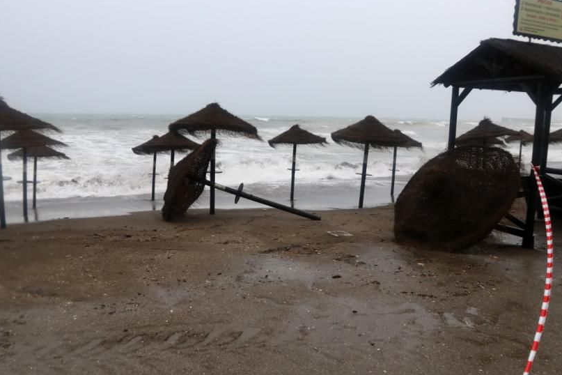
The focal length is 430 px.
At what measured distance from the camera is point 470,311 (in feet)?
14.8

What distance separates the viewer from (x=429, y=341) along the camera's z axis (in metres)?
3.88

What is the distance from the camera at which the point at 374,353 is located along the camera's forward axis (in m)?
3.66

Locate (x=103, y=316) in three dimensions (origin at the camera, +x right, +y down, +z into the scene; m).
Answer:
(-1.77, 1.29, 4.28)

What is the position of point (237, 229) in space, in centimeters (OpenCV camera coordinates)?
(-88, 85, 876)

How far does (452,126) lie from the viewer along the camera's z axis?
834 cm

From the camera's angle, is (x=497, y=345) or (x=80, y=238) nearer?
(x=497, y=345)

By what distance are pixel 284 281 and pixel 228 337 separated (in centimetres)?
159

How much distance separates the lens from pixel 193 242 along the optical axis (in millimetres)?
7403

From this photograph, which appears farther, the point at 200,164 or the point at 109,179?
the point at 109,179

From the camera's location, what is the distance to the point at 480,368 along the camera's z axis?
3460 mm

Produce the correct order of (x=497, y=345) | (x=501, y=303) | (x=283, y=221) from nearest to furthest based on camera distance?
1. (x=497, y=345)
2. (x=501, y=303)
3. (x=283, y=221)

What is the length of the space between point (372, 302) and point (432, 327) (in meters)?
0.74

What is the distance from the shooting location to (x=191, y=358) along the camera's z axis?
3.54 meters

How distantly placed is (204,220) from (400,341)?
6.94m

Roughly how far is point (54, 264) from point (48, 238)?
1909 millimetres

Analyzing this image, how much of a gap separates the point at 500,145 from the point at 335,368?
18.1 m

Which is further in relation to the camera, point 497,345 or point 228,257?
point 228,257

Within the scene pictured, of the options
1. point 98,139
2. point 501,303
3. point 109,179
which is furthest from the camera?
point 98,139

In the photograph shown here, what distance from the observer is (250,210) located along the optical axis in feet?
39.1

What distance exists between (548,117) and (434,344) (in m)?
5.82

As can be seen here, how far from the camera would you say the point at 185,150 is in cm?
1436

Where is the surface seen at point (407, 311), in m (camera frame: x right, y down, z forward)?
(1.29, 1.27, 4.50)
